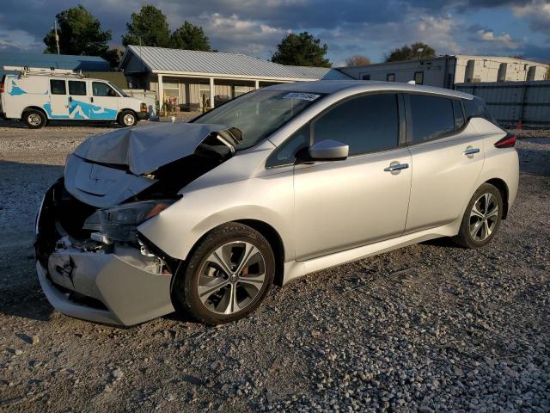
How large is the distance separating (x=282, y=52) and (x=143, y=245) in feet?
194

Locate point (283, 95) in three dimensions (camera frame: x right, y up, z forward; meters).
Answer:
(0.07, 1.00, 4.16)

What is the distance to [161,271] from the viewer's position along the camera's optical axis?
9.62 feet

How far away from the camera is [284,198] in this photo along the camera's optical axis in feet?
10.9

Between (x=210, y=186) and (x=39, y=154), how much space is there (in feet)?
30.9

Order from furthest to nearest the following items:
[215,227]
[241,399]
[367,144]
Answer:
[367,144]
[215,227]
[241,399]

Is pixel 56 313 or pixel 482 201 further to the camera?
pixel 482 201

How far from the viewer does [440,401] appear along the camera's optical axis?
2.51m

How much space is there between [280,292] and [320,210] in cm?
81

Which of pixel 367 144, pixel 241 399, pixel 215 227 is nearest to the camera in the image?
pixel 241 399

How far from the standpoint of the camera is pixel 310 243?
3537 millimetres

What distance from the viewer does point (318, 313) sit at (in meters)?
3.47

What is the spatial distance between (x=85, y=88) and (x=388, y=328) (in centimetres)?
1830

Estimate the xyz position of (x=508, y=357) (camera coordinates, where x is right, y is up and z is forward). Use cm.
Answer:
(149, -97, 293)

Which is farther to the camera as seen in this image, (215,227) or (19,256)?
(19,256)

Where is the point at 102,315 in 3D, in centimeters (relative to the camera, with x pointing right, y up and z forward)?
(-108, -68, 288)

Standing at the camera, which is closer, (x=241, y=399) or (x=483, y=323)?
(x=241, y=399)

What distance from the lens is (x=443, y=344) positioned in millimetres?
3076

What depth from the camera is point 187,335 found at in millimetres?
3123

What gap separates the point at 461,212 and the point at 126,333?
334 centimetres

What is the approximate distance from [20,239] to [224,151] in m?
2.86

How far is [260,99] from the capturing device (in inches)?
172

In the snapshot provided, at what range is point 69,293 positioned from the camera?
3.07 meters
